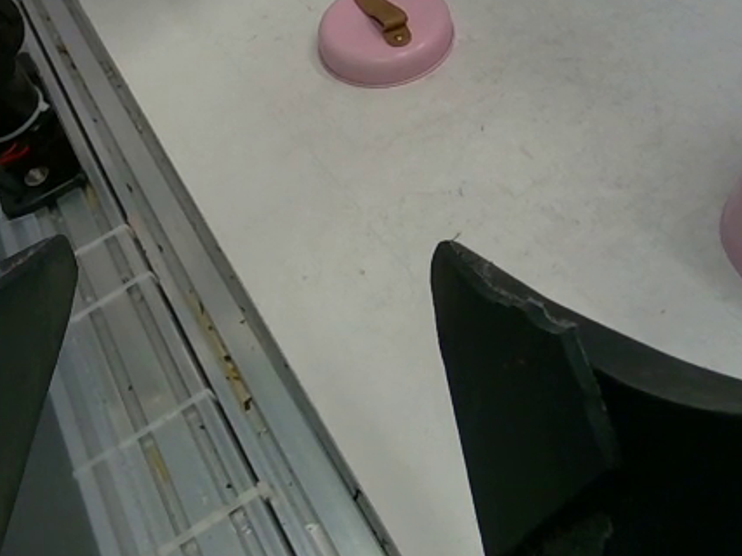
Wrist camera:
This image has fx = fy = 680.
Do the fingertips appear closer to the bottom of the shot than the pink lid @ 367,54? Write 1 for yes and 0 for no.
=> 1.
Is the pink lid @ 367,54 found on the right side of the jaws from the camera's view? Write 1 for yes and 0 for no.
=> 1
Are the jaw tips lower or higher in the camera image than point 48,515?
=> Higher.
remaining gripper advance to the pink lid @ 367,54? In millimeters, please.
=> ~322 millimeters.
